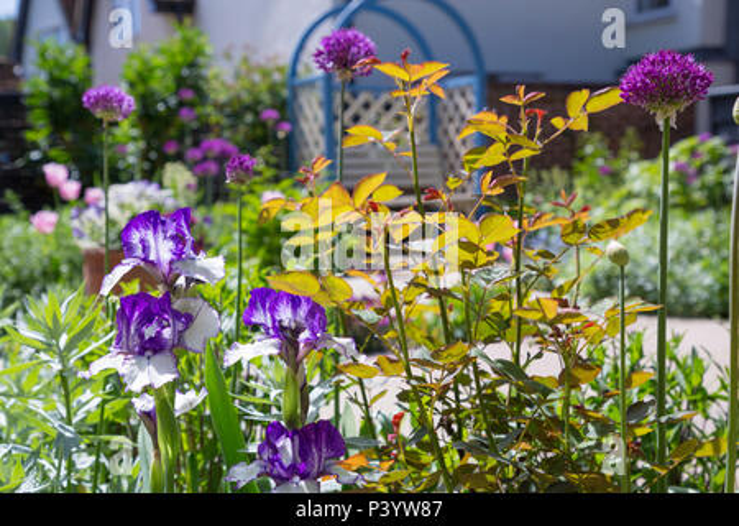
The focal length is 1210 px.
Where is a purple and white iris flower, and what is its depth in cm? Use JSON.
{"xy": [156, 337], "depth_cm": 100.6}
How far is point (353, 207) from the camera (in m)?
1.05
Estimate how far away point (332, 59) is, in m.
1.37
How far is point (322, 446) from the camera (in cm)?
104.2
